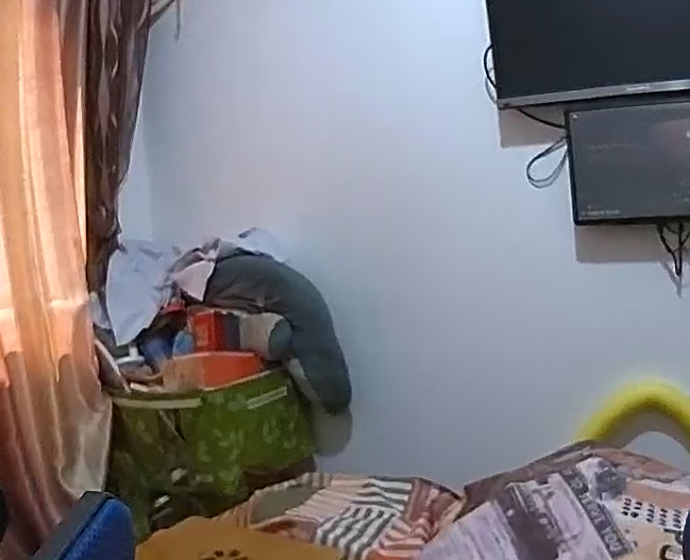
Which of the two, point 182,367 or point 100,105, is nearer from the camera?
point 182,367

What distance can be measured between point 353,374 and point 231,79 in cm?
105.9

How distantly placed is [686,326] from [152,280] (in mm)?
1620

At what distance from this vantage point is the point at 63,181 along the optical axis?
1.919 metres

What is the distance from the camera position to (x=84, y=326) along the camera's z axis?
6.100 ft

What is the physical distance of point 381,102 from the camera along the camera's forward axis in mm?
1835

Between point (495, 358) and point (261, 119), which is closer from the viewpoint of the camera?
point (495, 358)

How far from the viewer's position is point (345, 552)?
3.364ft

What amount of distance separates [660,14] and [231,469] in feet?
5.121

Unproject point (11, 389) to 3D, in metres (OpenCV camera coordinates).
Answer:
(-0.920, 0.284, 1.614)

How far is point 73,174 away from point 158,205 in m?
0.418

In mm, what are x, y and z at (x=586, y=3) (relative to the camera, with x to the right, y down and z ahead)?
(574, -687, 1428)

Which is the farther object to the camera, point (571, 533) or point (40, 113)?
point (40, 113)

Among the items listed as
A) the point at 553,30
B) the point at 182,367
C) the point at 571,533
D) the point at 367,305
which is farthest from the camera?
the point at 367,305

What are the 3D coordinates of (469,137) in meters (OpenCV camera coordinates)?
(0.327, -0.384, 1.707)

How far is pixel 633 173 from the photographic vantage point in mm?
1416

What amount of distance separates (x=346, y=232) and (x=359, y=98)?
397 millimetres

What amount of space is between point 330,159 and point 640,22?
3.187ft

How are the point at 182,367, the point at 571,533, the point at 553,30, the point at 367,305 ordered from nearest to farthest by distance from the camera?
the point at 571,533 → the point at 553,30 → the point at 182,367 → the point at 367,305

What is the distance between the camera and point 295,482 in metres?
1.319

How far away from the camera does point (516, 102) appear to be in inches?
61.38

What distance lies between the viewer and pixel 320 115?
194.7cm

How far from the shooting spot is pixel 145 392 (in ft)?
5.762
